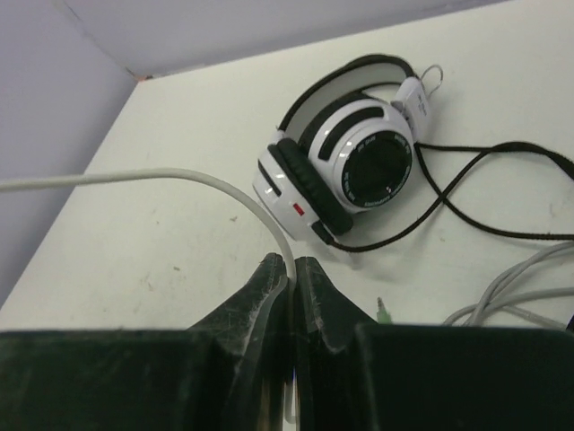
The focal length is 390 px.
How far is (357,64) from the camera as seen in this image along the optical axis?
1.346 feet

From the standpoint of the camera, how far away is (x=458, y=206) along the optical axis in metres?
0.32

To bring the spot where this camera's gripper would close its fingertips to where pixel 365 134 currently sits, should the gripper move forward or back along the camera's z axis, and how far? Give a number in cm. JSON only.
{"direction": "forward", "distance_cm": 14.0}

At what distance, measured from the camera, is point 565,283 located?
0.25 m

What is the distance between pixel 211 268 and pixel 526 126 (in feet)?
1.11

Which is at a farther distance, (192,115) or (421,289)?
(192,115)

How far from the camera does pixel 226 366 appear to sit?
0.146ft

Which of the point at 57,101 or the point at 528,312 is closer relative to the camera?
the point at 528,312

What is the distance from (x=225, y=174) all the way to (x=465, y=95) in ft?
0.96

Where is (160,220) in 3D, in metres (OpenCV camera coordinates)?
(-0.173, 0.007, 0.538)

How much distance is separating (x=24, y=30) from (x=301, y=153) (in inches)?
26.44

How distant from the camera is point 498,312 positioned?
0.26 m

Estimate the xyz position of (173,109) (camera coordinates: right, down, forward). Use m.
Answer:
(-0.196, -0.183, 0.679)

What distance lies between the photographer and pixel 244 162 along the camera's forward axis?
19.63 inches

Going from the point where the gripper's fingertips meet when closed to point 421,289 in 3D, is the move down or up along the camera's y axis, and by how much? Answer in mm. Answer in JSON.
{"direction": "down", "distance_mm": 39}

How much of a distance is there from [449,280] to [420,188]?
9.0 centimetres

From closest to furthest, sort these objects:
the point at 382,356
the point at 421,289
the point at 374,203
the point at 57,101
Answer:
the point at 382,356, the point at 421,289, the point at 374,203, the point at 57,101

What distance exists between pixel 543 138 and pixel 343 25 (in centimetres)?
31.3

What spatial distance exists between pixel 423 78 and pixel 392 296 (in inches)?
9.27

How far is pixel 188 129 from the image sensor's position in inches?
24.29

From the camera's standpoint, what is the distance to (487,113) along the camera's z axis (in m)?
0.34

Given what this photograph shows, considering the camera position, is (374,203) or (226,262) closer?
(374,203)

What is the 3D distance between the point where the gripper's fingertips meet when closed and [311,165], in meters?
0.16

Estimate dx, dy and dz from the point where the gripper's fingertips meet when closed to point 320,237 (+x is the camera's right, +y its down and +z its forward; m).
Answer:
(0.025, -0.001, 0.153)

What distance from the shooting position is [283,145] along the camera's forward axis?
318 millimetres

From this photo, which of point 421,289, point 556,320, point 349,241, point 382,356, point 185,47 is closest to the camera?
point 382,356

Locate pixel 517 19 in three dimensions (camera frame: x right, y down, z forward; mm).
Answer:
(227, -193, 373)
